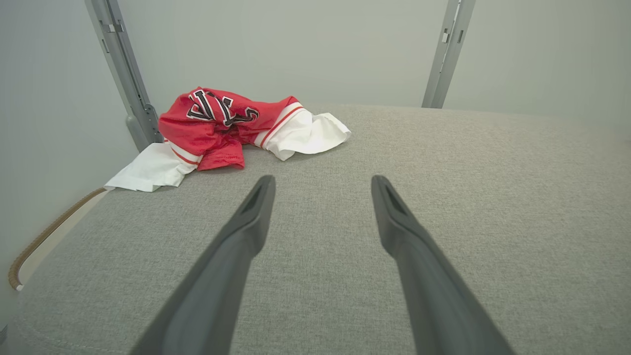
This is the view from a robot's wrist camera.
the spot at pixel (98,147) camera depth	0.622 m
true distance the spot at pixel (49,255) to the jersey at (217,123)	0.220 m
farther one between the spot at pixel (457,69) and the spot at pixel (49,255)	the spot at pixel (457,69)
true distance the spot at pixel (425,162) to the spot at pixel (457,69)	0.613 m
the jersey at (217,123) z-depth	0.311 m
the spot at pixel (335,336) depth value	0.177 m
